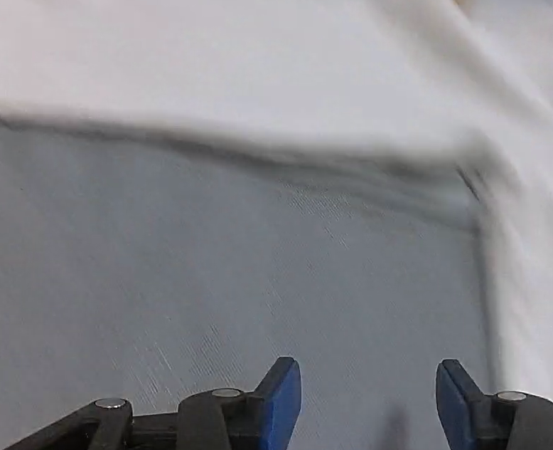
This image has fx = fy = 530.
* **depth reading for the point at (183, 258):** 23.7 centimeters.
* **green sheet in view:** No.
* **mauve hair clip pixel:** Not visible.
